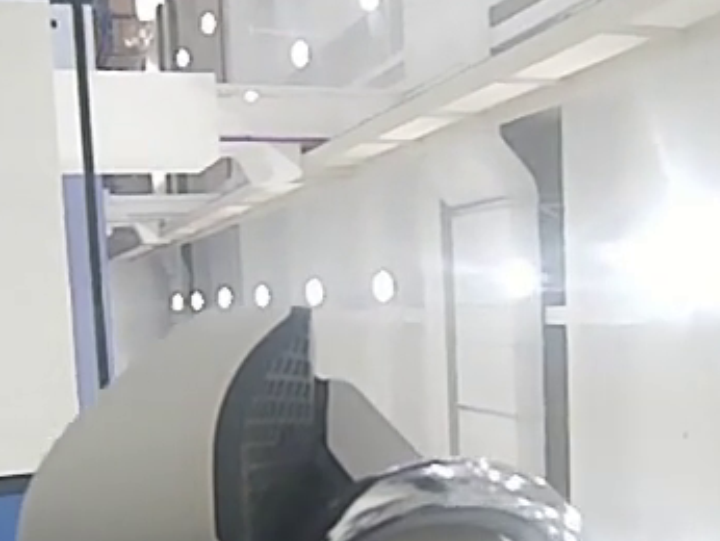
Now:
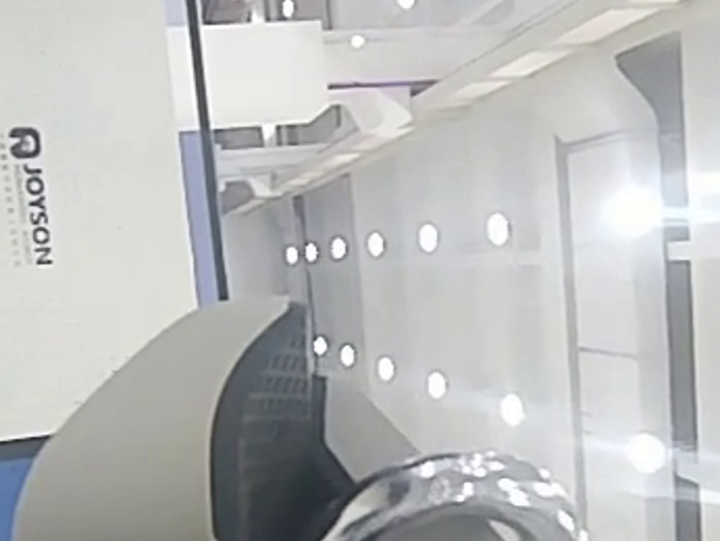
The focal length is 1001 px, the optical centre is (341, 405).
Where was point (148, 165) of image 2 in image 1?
[29, 210]
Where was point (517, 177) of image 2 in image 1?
[402, 237]
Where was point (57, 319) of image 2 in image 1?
out of view
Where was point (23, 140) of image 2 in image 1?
out of view
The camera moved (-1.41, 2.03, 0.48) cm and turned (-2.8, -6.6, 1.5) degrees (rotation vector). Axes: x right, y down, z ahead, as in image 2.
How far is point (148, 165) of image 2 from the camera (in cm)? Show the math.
In image 1: (29, 210)
Lens distortion: small
Without the rotation = (29, 210) rotated by (2.8, 6.6, -1.5) degrees = (144, 172)
Shift in y = 172 - 165 = 7 px, too small to triangulate
Depth by eye ≈ 291.2 cm
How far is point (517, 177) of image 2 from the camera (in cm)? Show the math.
In image 1: (402, 237)
Lens distortion: small
Without the rotation = (402, 237) rotated by (2.8, 6.6, -1.5) degrees = (515, 180)
Shift in y = 180 - 177 = 3 px, too small to triangulate
Depth by eye ≈ 657.2 cm
